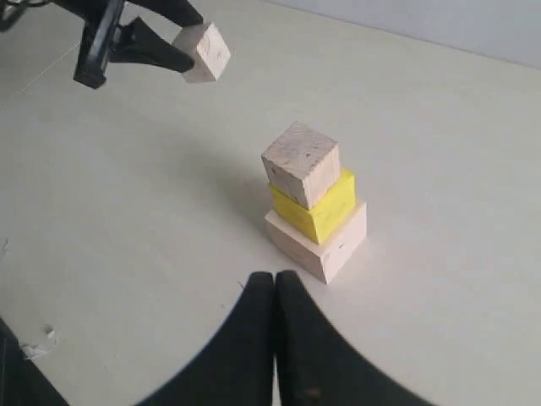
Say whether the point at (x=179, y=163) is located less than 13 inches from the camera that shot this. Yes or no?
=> no
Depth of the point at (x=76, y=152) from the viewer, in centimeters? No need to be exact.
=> That's 71 centimeters.
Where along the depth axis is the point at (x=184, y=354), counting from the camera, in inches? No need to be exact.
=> The camera is 19 inches from the point at (x=184, y=354).
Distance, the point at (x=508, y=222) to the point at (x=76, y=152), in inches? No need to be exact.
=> Roughly 26 inches in a straight line.
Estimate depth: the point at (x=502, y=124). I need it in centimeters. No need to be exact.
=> Somewhere near 56 centimeters.
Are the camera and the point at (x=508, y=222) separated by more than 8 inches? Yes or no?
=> yes
